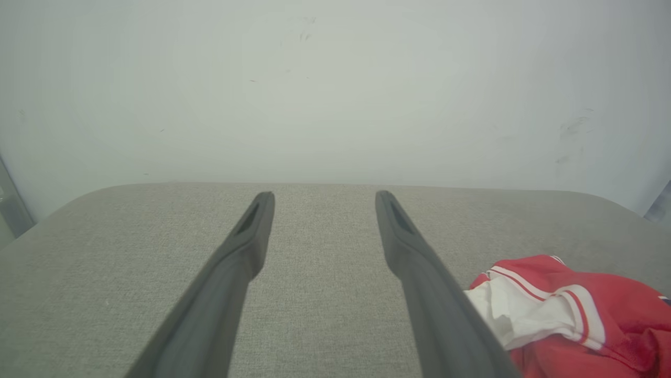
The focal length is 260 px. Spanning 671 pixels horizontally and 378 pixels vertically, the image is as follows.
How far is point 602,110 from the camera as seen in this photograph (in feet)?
2.133

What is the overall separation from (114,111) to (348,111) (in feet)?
1.673

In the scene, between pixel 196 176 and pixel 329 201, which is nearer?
pixel 329 201

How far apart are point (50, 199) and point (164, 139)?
36.2cm

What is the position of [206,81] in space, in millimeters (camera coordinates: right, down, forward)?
(-265, -207, 528)

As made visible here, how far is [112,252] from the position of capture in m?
0.291

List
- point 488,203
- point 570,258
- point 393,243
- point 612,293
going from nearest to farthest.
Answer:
point 393,243 < point 612,293 < point 570,258 < point 488,203

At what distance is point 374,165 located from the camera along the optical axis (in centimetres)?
65.4

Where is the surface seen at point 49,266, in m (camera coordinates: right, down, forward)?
(-0.317, 0.096, 0.267)

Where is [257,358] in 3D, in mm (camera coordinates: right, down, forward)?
(-61, 144, 203)

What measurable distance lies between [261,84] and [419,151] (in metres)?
0.408

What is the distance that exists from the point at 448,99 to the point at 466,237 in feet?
1.222

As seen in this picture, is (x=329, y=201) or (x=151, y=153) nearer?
(x=329, y=201)

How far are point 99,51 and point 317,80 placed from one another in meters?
0.436

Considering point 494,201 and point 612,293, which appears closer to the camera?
point 612,293

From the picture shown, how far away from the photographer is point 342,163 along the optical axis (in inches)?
25.26

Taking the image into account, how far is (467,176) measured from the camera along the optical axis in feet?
2.291

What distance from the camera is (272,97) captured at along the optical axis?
0.556 m

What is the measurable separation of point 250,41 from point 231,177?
31.0 cm

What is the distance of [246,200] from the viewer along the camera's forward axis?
41.4 cm

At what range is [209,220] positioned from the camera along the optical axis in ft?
1.164

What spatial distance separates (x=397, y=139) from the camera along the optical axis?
2.067ft

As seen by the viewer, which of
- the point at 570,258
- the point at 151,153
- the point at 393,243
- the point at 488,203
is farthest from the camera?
the point at 151,153
